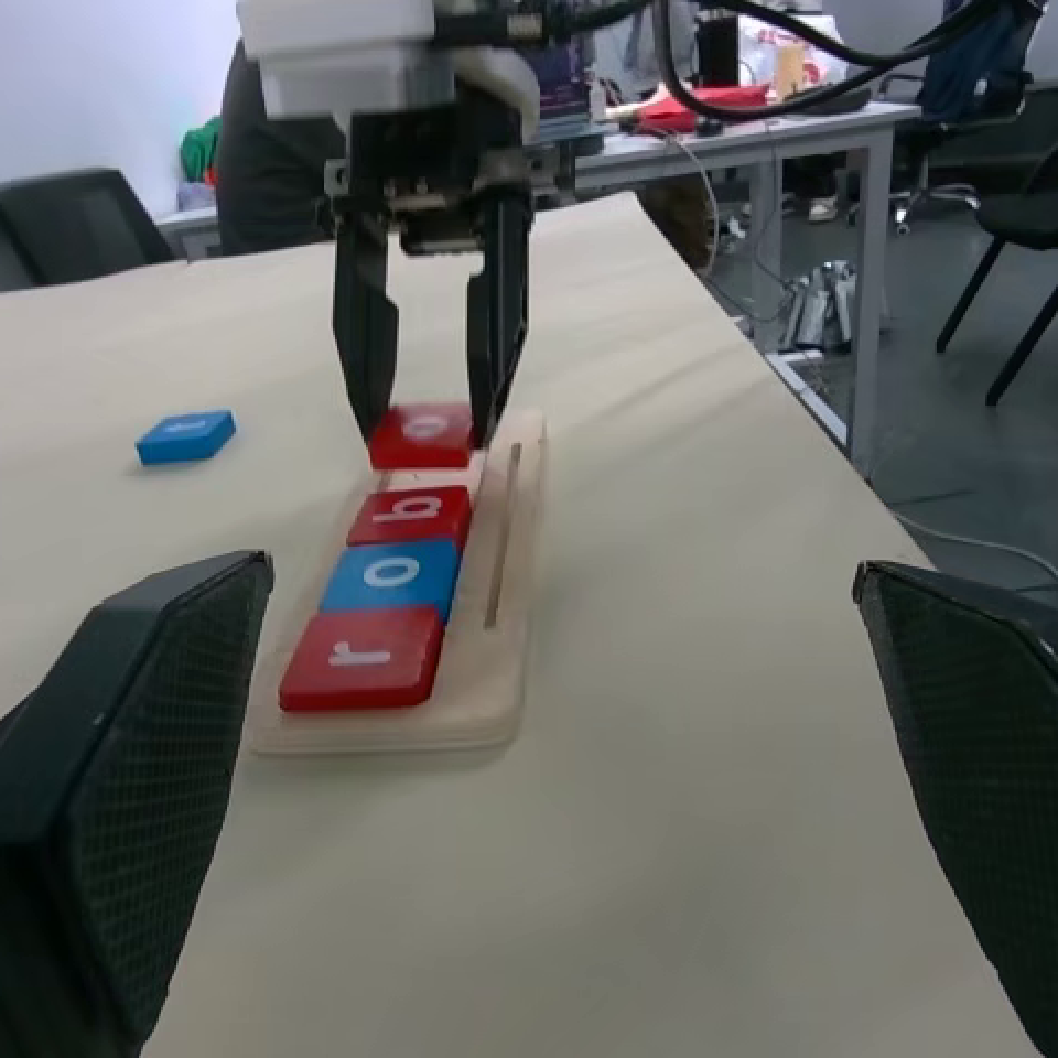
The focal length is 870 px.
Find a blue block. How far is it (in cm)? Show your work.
Pixel: (199, 435)
Edges: (136, 443), (233, 432)
Span in pixels = √((233 - 136)² + (443 - 432)²) = 98 px
Physical span ≈ 4.2 cm
Distance = focal length · physical span / span in pixels = 870 · 4.2 / 98 = 37.3 cm
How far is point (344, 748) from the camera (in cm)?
19.8
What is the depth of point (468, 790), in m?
0.184
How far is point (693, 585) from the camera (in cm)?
24.0
